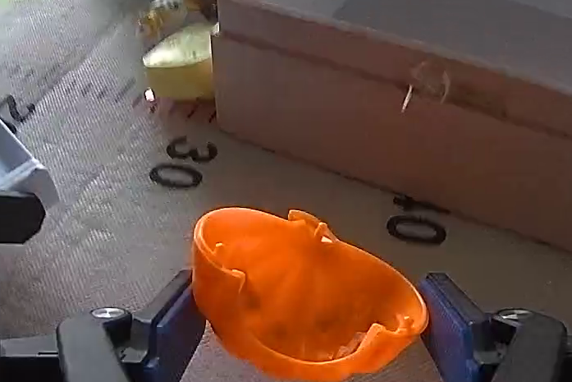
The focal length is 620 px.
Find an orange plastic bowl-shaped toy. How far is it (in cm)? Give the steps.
Pixel: (306, 300)
Endpoints: (253, 366), (336, 236)
Size in the image = sqrt((336 - 253)**2 + (366 - 236)**2) = 154 px
Real size ~ 3.2 cm
Depth = focal length * real size / size in the image = 620 * 3.2 / 154 = 12.9 cm
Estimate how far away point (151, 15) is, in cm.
31.0
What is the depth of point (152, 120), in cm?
28.1
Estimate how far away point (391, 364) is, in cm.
19.0
